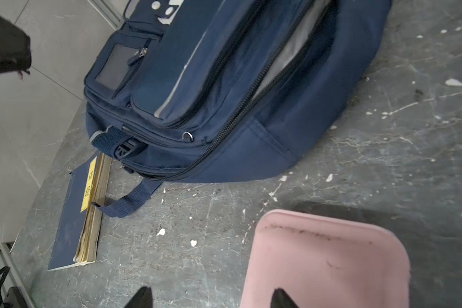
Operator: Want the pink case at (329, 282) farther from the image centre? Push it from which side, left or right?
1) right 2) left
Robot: 2)
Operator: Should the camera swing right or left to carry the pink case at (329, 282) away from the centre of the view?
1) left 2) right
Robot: 1)
